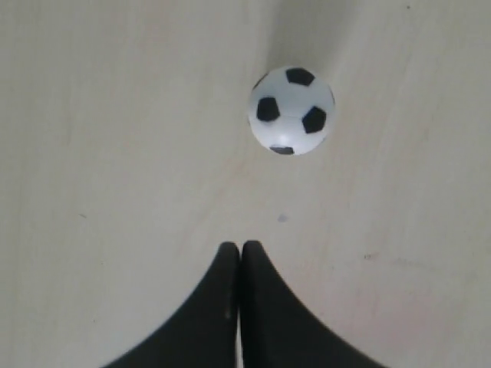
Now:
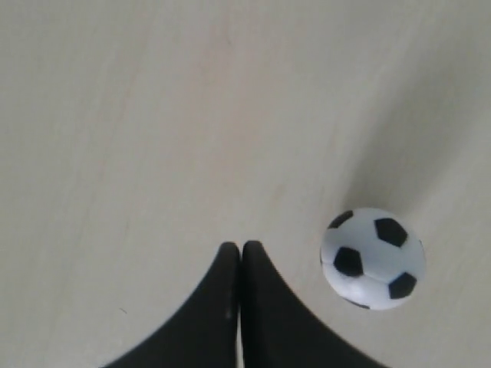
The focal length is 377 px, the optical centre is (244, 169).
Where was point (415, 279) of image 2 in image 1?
[324, 113]
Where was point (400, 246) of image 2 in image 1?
[307, 85]
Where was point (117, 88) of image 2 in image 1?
out of view
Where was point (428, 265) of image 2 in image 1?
[347, 123]
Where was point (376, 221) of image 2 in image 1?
[287, 71]
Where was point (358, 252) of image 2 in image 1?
[274, 98]
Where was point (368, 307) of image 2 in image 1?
[292, 151]
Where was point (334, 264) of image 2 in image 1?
[257, 117]
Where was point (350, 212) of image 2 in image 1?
[267, 73]
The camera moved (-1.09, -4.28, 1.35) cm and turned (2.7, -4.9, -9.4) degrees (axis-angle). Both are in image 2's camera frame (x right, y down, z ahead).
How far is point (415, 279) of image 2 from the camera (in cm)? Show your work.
In image 1: (324, 113)
Lens distortion: small
With the camera's turn undone = (324, 113) rotated by (-2.7, 4.9, 9.4) degrees = (365, 147)
Parallax in y = 147 - 279 = -132 px
Pixels from centre = 147 - 169 = -22 px
Depth = (focal length · move down - pixels from centre · move ahead) / parallax = (377 · (-4.28) - (-22) · 1.35) / (-132) = (-1613.56 - (-29.7)) / (-132) = -1583.86 / (-132) = 12.0 cm
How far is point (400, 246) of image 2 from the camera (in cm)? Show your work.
In image 1: (307, 85)
Lens distortion: small
With the camera's turn undone = (307, 85) rotated by (-2.7, 4.9, 9.4) degrees = (352, 116)
Parallax in y = 116 - 246 = -130 px
Pixels from centre = 116 - 169 = -53 px
Depth = (focal length · move down - pixels from centre · move ahead) / parallax = (377 · (-4.28) - (-53) · 1.35) / (-130) = (-1613.56 - (-71.55)) / (-130) = -1542.01 / (-130) = 11.9 cm
